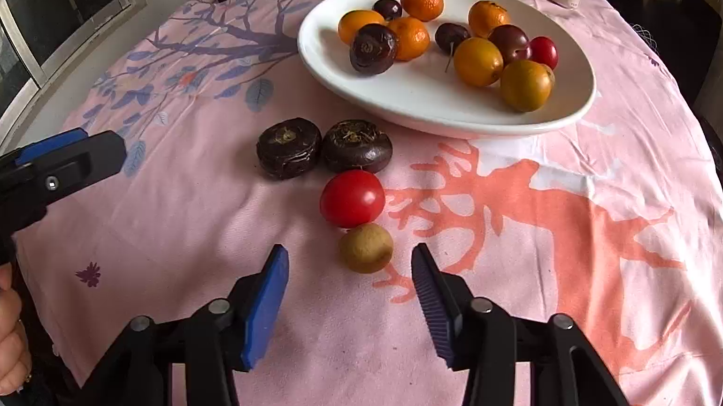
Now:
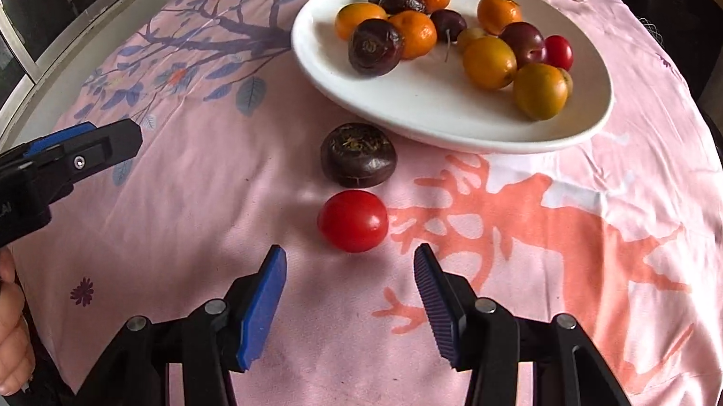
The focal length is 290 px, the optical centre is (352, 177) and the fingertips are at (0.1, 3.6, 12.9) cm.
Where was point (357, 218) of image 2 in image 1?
[356, 195]
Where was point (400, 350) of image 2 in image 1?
[399, 319]
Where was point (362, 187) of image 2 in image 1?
[362, 170]
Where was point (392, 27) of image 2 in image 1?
[387, 30]
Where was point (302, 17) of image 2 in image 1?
[306, 24]
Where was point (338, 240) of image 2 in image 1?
[339, 216]
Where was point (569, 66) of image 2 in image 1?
[554, 64]
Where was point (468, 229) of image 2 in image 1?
[461, 207]
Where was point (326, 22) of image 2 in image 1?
[329, 29]
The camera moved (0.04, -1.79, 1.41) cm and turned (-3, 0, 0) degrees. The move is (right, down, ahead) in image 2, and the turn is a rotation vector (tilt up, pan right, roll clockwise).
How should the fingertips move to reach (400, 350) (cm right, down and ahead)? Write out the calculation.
Match in image 1: (399, 319)
Lens distortion: too large to triangulate
Depth ≈ 11.3 cm
Right of the camera ≈ 2.2 cm
Down from the camera ≈ 7.9 cm
Offset = (right, down, depth) − fingertips = (2.2, 7.9, 11.3) − (0.1, 3.6, 12.9) = (2.1, 4.3, -1.6) cm
Between the fingers? no
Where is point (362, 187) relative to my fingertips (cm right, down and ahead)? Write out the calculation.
Match in image 1: (362, 170)
Lens distortion: small
Corrected for the turn = (362, 170) rotated by (3, 0, 0) degrees = (362, 155)
Shift in y = 155 − 187 = -32 px
Pixels from centre = 155 − 177 = -22 px
Depth = (focal length × move down − pixels from centre × move ahead) / shift = (290 × (-1.79) − (-22) × 1.41) / (-32) = (-519.1 − (-31.02)) / (-32) = -488.08 / (-32) = 15.3 cm
Right of the camera = (x − centre x) × depth / focal length = (362 − 352) × 15.3 / 290 = 0.5 cm
Down from the camera = (y − centre y) × depth / focal length = (187 − 177) × 15.3 / 290 = 0.5 cm
Offset = (right, down, depth) − fingertips = (0.5, 0.5, 15.3) − (0.1, 3.6, 12.9) = (0.4, -3.1, 2.4) cm
Between the fingers? no
